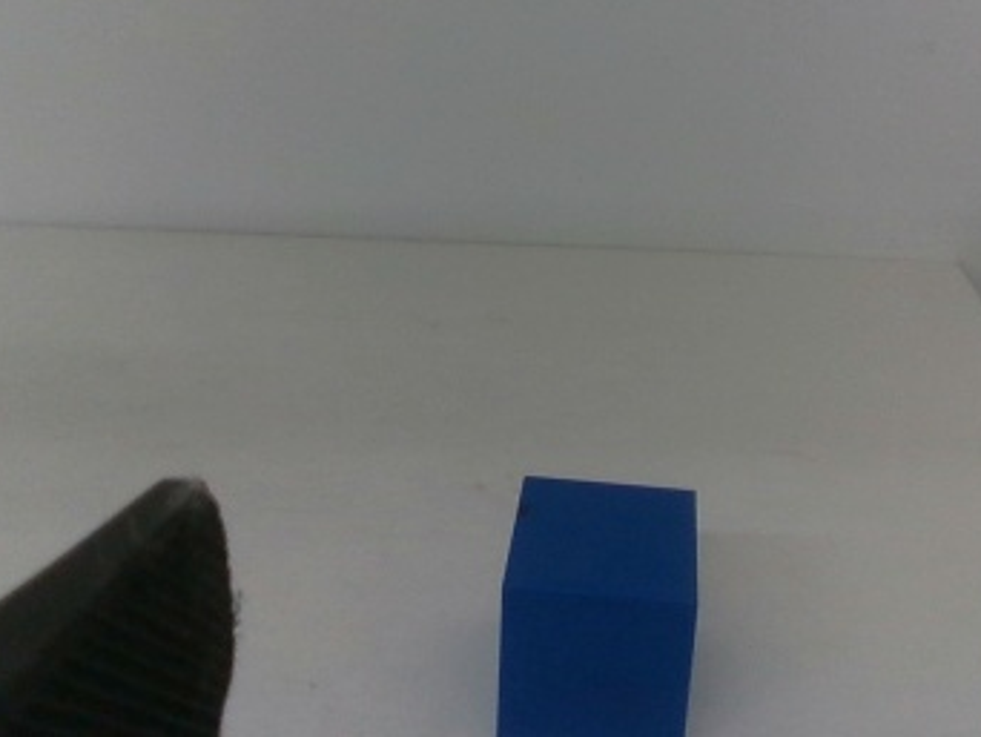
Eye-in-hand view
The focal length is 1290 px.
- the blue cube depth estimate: 13 in
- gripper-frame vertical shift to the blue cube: 5 in down
